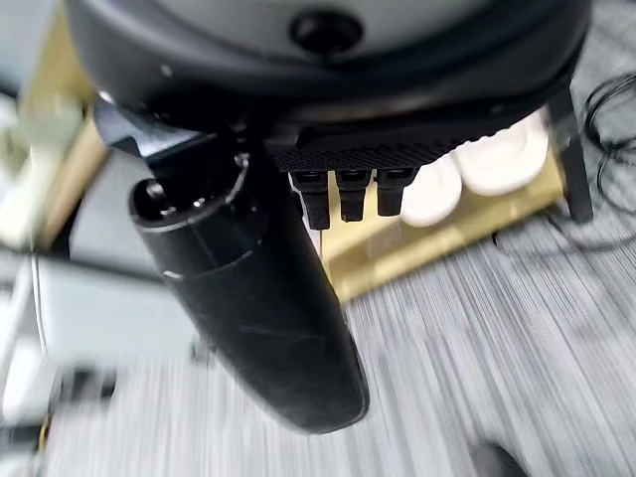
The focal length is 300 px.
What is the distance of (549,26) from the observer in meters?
0.039

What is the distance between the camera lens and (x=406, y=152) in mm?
64

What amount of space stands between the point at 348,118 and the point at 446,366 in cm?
76.8

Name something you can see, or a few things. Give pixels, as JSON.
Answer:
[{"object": "bottom-shelf slippers", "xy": [487, 164]}]

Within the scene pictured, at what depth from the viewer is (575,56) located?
5.0 cm

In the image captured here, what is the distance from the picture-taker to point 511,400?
0.596m

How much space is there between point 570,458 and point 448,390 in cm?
22.3

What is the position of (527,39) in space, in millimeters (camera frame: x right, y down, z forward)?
(29, -28, 41)

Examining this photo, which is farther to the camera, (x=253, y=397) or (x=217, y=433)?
(x=217, y=433)

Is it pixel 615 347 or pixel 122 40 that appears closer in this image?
pixel 122 40

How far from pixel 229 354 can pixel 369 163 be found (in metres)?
0.056

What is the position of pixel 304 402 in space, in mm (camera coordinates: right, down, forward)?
(-3, 43, 83)

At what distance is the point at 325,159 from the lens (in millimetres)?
66

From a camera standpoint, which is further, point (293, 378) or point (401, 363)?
point (401, 363)

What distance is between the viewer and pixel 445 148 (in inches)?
2.48

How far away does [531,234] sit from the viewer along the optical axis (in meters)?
0.650

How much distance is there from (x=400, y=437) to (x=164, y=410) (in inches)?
44.44

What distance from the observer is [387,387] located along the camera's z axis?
774 mm
